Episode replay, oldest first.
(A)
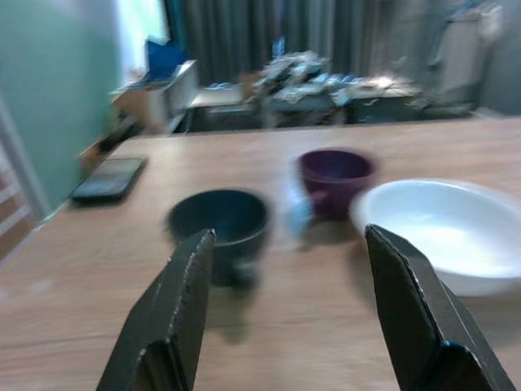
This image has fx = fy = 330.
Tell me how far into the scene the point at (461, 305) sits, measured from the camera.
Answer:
0.071 m
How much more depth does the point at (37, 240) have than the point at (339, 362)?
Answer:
0.194 m
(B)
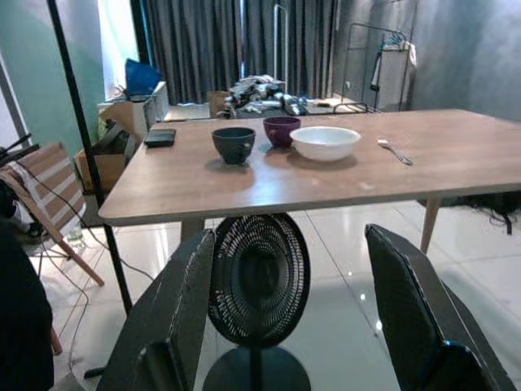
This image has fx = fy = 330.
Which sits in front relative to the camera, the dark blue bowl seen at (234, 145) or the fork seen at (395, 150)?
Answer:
The dark blue bowl
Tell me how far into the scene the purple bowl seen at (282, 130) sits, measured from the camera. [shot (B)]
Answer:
0.820 m
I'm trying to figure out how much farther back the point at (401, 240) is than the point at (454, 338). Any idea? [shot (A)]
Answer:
0.028 m
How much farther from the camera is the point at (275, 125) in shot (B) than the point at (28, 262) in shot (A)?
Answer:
0.415 m
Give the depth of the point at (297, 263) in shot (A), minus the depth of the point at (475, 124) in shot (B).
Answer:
-0.702 m
